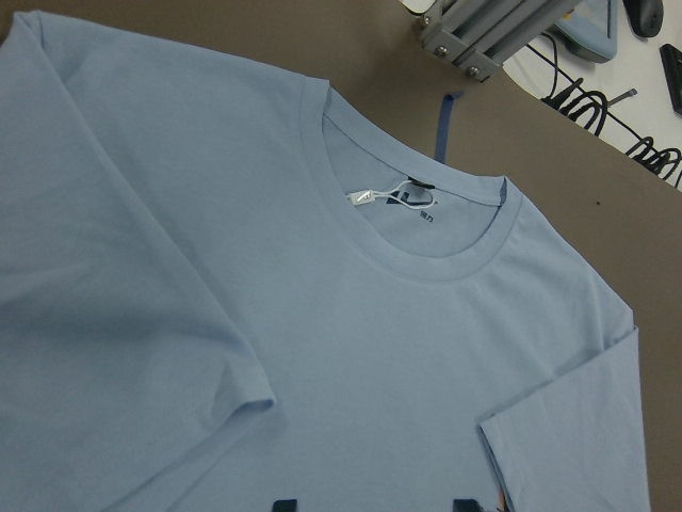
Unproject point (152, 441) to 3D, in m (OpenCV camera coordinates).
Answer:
(-0.083, 0.081, 0.219)

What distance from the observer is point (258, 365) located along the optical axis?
0.25 metres

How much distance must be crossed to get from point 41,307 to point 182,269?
63 millimetres

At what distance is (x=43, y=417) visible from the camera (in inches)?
7.92

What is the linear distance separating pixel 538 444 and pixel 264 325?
0.683ft

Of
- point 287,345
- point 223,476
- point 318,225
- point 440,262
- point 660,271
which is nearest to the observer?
point 223,476

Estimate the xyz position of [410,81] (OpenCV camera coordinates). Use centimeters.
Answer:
(5.2, -13.2, 36.9)

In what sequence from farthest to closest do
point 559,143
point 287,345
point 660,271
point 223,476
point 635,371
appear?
point 660,271
point 559,143
point 635,371
point 287,345
point 223,476

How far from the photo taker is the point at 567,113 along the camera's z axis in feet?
1.88

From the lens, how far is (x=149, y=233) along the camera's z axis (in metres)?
0.24

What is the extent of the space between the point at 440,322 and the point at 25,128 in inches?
9.89

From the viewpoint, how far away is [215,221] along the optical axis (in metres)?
0.26

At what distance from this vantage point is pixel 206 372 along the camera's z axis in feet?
0.78

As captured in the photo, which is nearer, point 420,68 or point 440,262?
point 440,262

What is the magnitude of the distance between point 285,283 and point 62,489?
136 mm

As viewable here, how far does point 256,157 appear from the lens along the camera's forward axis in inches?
11.25

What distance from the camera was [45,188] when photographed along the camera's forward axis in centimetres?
22.5

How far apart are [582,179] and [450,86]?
6.42 inches

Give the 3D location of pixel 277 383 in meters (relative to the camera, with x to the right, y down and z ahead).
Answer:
(-0.033, 0.064, 0.256)

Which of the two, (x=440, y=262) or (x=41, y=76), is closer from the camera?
(x=41, y=76)

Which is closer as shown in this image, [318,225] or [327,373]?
[327,373]

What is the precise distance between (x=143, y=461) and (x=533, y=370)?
0.26 m

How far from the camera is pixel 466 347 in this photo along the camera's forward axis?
326 mm
